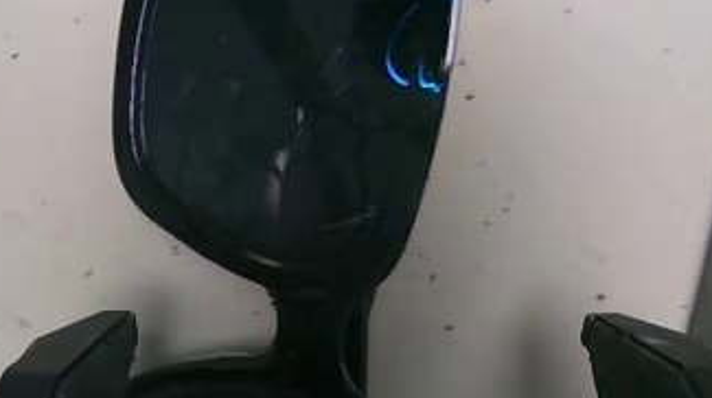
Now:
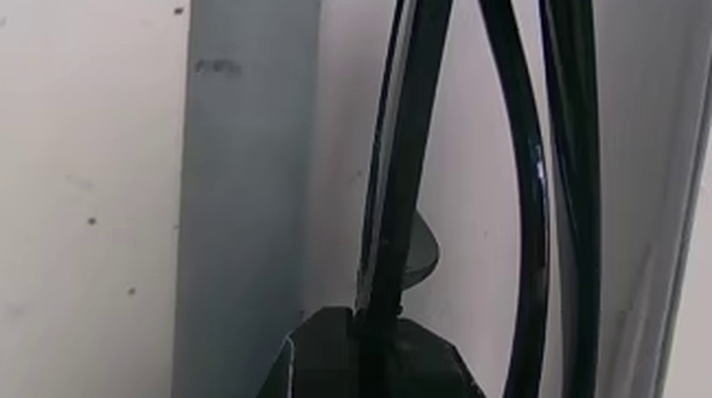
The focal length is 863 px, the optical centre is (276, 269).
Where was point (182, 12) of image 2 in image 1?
out of view
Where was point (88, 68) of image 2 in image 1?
[636, 135]
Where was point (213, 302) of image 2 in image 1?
out of view
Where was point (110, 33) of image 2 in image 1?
[666, 98]
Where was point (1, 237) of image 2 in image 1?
[512, 311]
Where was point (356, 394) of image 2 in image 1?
on the gripper
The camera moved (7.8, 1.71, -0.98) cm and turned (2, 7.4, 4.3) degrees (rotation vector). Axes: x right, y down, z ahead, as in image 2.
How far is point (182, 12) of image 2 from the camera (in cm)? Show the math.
Match in image 1: out of view, so can't triangulate
Estimated depth ~ 16.9 cm
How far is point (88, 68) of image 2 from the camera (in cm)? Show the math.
Match in image 1: (636, 135)
Lens distortion: small
Corrected for the turn = (636, 135) rotated by (-2, -7.4, -4.3) degrees = (501, 150)
Parallax in x = 501 - 88 = 413 px
Pixels from centre = 501 - 276 = 225 px
Depth = (focal length * move right - pixels from centre * move ahead) / parallax = (863 * 7.8 - 225 * (-0.98)) / 413 = (6731.4 - (-220.5)) / 413 = 6951.9 / 413 = 16.8 cm
